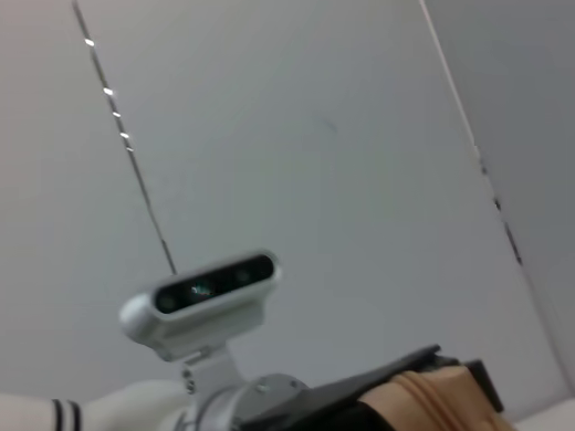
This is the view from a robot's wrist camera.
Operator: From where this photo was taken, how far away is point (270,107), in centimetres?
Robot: Roughly 80.5 cm.
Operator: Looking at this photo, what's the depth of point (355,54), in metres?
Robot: Roughly 0.827 m.
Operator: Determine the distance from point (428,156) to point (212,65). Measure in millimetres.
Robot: Roughly 289 mm.
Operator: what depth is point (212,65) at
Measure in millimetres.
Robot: Roughly 793 mm.
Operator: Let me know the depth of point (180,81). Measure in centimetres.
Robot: Roughly 78.4 cm.
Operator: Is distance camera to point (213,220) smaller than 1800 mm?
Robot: Yes.
